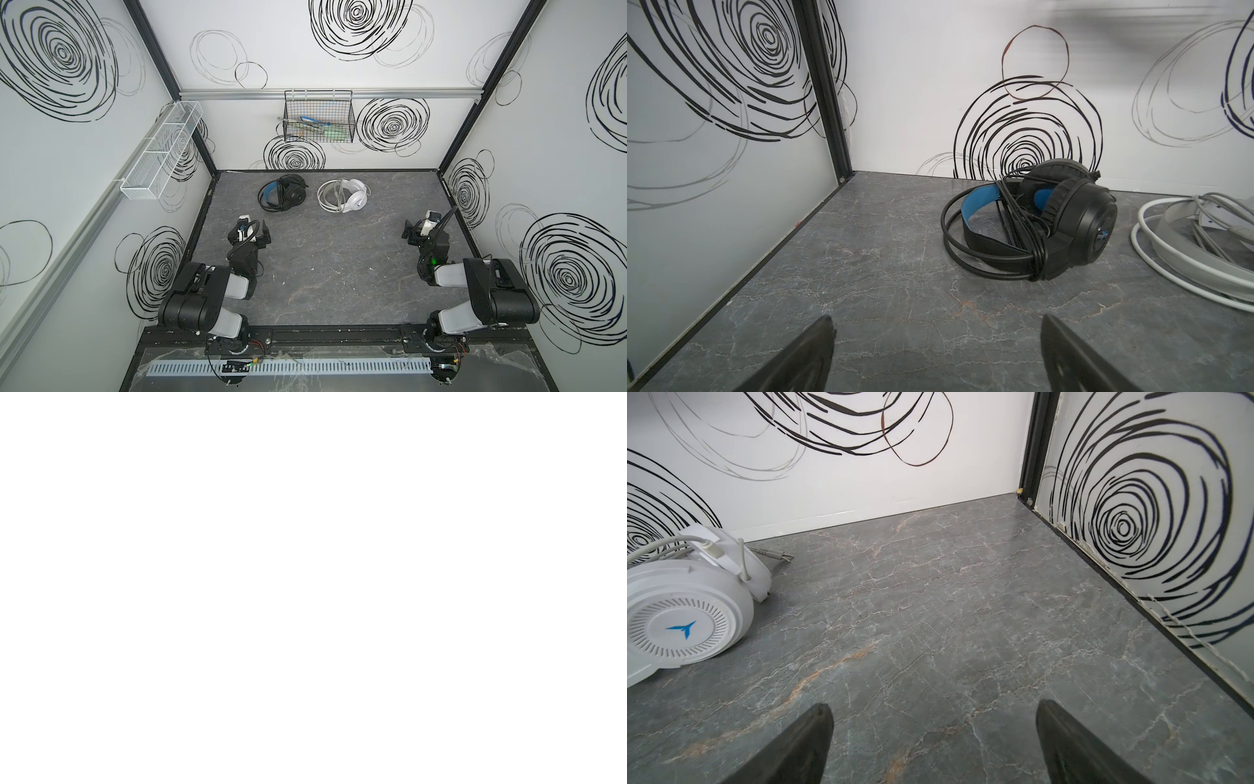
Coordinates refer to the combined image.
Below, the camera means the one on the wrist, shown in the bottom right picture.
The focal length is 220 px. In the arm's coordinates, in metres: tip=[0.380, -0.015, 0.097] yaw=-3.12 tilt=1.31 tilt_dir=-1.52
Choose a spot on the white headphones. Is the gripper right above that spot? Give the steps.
White headphones: pixel (684, 625)
Where the gripper would land: (942, 764)
Offset right in the picture ≈ -0.224 m
Offset up in the picture ≈ 0.089 m
Picture right, in the arm's axes = (cos(yaw), sin(yaw)) = (cos(-3.12), sin(-3.12)) = (-1.000, -0.022)
Picture up, in the arm's axes = (-sin(yaw), cos(yaw)) = (0.022, -1.000)
Move = offset right × picture right + offset up × picture up = -0.224 × (-1.000, -0.022) + 0.089 × (0.022, -1.000) = (0.226, -0.084) m
New position = tip + move = (0.380, -0.015) + (0.226, -0.084) = (0.606, -0.099) m
Length of the move = √(0.226² + (-0.084)²) = 0.241 m
Lined up (within 0.02 m)? 0.241 ≥ 0.02, so no
